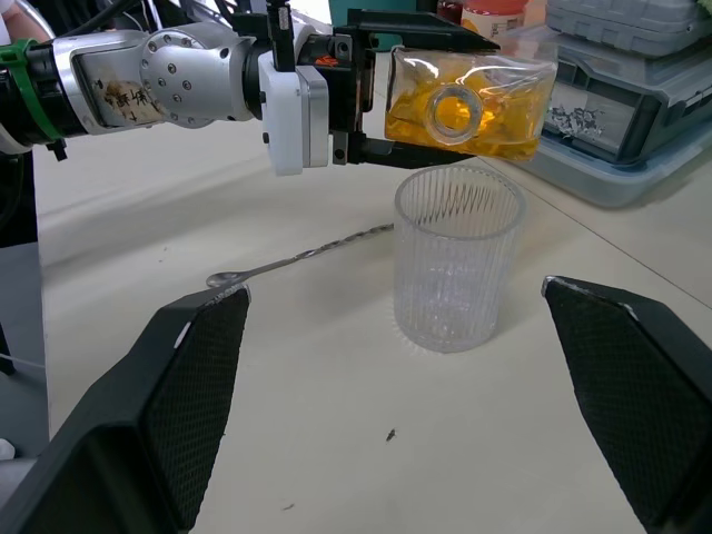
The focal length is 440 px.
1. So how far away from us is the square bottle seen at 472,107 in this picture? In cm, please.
The camera is 21.2 cm from the square bottle seen at 472,107.
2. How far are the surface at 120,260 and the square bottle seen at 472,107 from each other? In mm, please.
approx 281 mm
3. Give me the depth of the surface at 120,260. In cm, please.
The depth is 33.7 cm.
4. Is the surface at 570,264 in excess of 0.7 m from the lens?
no
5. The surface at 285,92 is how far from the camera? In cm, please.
Maybe 20.2 cm.
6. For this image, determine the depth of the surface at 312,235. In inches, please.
Roughly 13.9 in.
